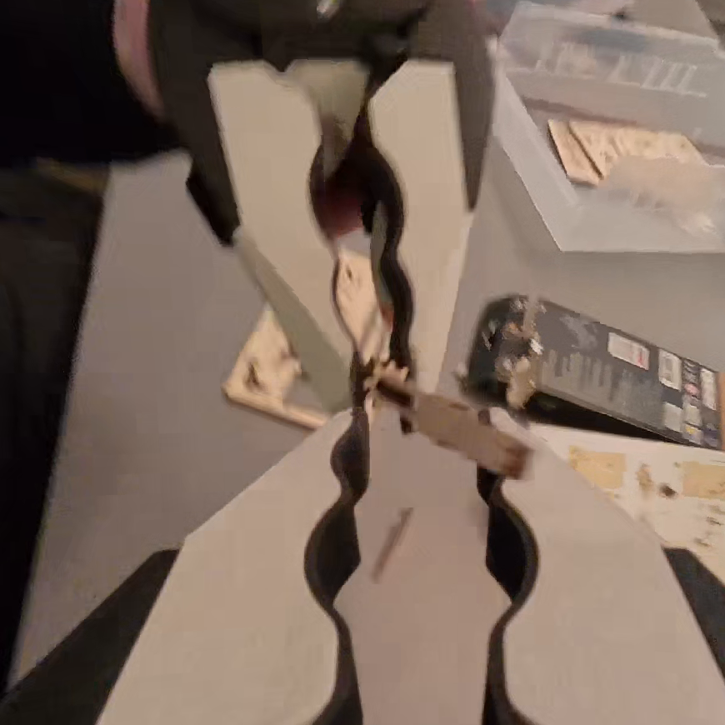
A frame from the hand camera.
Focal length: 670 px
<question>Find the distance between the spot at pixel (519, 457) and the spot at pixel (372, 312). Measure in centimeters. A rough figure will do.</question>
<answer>~40 cm</answer>
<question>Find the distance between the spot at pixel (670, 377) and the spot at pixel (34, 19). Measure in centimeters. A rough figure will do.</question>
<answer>~44 cm</answer>
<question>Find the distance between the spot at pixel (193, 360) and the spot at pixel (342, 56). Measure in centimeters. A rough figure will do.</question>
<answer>~27 cm</answer>
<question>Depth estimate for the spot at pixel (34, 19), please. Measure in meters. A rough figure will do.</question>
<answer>~0.30 m</answer>
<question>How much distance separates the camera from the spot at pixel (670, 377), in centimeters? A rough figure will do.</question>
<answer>~50 cm</answer>
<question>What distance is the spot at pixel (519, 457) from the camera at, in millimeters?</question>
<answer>~110 mm</answer>
